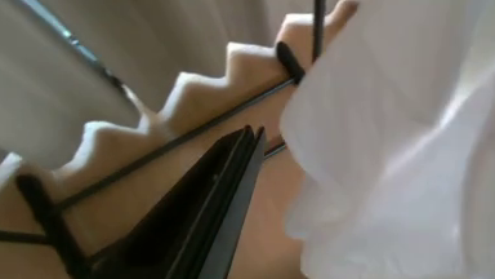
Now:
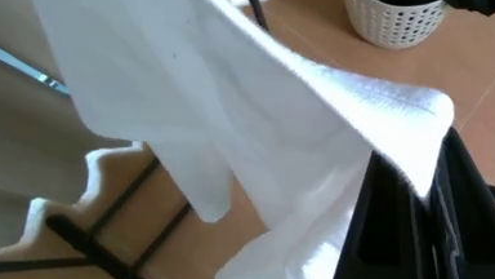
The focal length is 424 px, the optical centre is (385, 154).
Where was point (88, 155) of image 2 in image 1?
[87, 124]
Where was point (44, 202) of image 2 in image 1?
[22, 159]
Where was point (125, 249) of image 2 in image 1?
[88, 237]
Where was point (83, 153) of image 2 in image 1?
[84, 121]
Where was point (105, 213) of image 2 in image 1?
[81, 191]
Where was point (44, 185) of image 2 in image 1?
[28, 145]
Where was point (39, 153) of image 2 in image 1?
[36, 110]
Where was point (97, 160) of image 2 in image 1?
[94, 132]
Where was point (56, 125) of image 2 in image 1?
[65, 89]
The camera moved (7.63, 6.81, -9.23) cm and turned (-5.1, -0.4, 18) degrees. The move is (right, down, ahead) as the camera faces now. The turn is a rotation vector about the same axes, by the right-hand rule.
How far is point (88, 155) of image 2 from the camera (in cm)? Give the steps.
In image 1: (87, 124)
Lens distortion: small
Without the rotation = (87, 124) rotated by (5.1, 0.4, -18) degrees = (91, 180)
Shift in y = 180 − 155 = 25 px
Pixels from centre = 180 − 154 = 26 px
Depth = (focal length × move down − pixels from centre × move ahead) ÷ shift = (424 × 6.81 − 26 × (-9.23)) ÷ 25 = (2887.44 − (-239.98)) ÷ 25 = 3127.42 ÷ 25 = 125.1 cm
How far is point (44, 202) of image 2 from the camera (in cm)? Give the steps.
In image 1: (22, 159)
Lens distortion: too large to triangulate
Depth by eye ≈ 117.7 cm
